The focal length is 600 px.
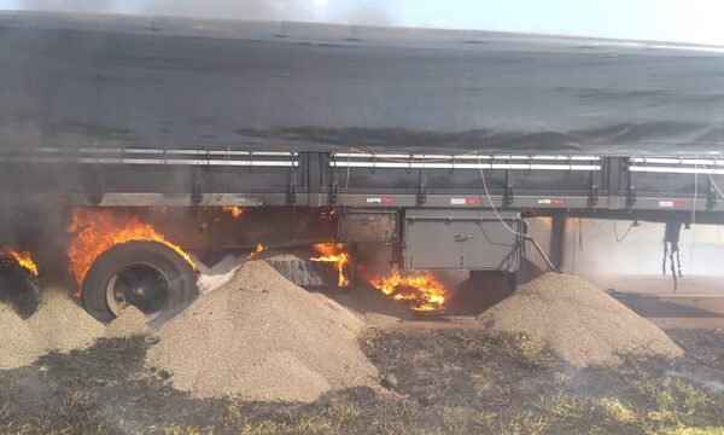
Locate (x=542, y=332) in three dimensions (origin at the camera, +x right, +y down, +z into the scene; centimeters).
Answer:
(179, 114, 598)

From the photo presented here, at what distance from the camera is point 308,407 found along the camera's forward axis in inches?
176

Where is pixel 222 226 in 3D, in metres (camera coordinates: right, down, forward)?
(-1.53, 0.10, 6.61)

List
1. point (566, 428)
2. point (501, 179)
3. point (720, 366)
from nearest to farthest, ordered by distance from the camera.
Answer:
point (566, 428) → point (720, 366) → point (501, 179)

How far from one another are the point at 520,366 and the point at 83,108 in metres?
4.89

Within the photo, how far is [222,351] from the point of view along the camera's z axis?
520 centimetres

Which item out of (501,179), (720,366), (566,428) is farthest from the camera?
(501,179)

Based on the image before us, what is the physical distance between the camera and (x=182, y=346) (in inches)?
208

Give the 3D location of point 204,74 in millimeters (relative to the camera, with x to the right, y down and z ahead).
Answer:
(-1608, -1461, 6160)

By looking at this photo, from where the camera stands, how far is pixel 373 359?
5.46m

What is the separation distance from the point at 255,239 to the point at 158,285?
1154mm

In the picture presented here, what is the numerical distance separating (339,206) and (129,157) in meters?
2.17

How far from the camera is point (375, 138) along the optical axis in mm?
6230

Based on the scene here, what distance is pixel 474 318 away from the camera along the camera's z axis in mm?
6785

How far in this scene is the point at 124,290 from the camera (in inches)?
260

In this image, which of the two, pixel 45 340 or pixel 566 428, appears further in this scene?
pixel 45 340

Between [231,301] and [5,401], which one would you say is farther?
[231,301]

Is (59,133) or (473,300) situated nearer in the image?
(59,133)

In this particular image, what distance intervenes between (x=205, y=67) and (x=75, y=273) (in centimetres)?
262

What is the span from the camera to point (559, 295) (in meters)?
6.42

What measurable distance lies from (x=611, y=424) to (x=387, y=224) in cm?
302

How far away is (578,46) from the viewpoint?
21.0 ft

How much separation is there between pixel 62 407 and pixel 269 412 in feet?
4.84
